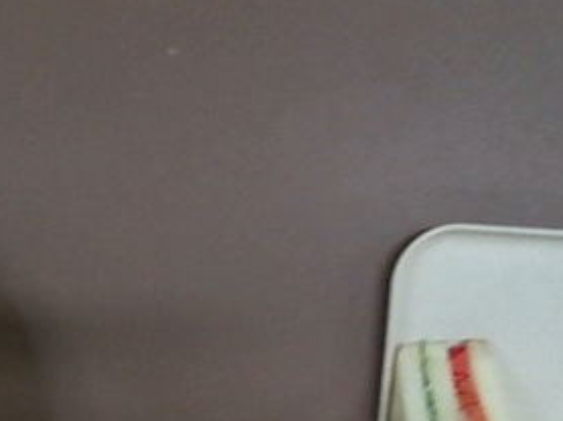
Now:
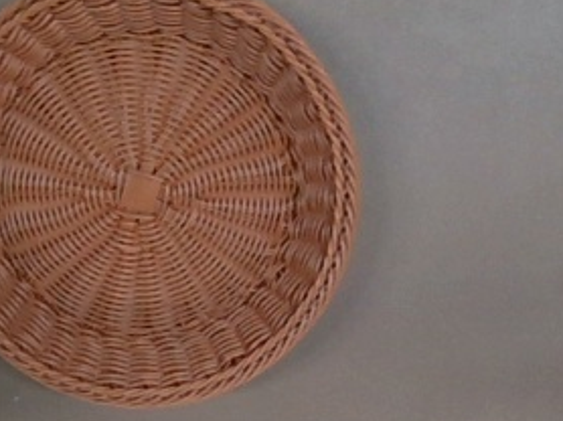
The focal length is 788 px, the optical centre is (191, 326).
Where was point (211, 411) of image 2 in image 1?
out of view
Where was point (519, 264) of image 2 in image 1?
out of view
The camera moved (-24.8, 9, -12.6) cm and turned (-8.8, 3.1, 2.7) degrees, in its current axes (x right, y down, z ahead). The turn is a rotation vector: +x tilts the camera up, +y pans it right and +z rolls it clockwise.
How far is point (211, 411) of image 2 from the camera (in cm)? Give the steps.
Match in image 1: out of view, so can't triangulate
Estimated depth ≈ 62.4 cm
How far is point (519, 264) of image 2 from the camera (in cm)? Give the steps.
Match in image 1: out of view, so can't triangulate
Estimated depth ≈ 59.1 cm
